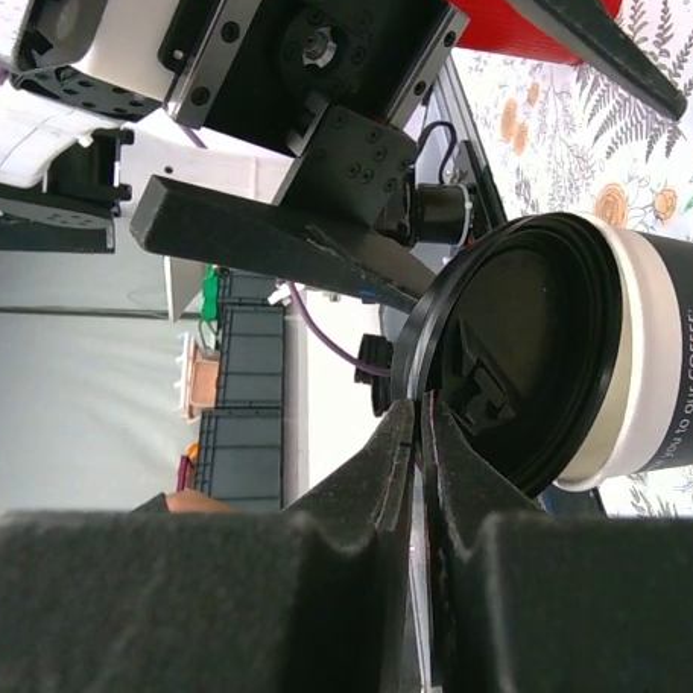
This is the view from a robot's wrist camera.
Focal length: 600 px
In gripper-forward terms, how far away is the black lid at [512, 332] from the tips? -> 33 millimeters.
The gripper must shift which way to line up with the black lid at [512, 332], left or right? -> Right.
